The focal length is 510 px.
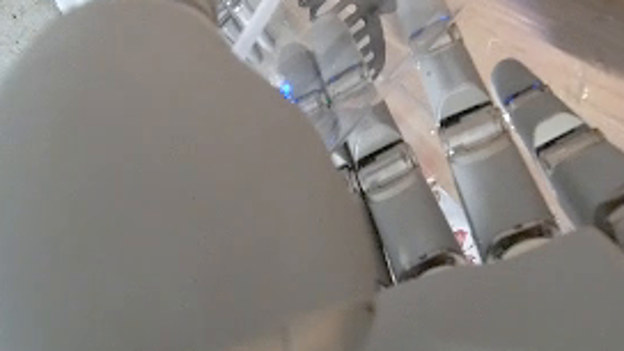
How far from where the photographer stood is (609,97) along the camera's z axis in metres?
0.184

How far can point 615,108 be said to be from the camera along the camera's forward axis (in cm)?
18.5

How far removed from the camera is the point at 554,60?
20.1 centimetres

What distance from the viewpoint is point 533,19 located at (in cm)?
19.3
